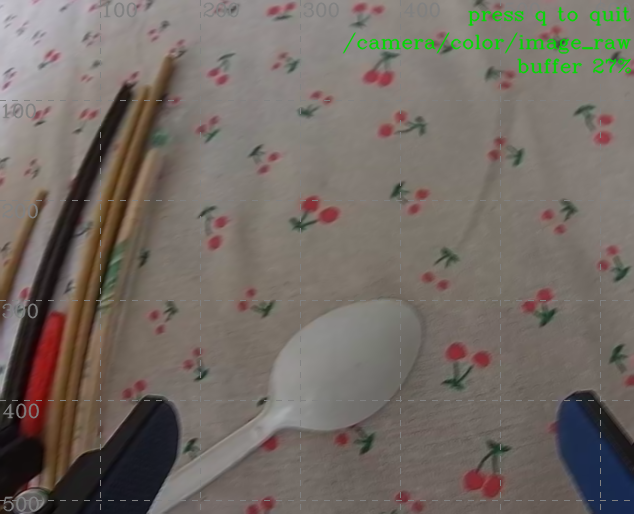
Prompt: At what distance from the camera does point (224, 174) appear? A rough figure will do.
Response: ~7 inches

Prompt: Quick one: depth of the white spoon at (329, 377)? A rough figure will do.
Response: ~6 inches

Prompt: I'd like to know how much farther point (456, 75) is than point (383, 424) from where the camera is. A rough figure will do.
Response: ~1 inch

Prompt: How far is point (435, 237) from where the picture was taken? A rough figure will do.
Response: ~6 inches

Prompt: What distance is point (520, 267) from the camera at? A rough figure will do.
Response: ~6 inches

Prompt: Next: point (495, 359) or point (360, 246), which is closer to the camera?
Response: point (495, 359)

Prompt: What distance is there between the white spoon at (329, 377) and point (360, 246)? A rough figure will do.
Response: ~2 inches

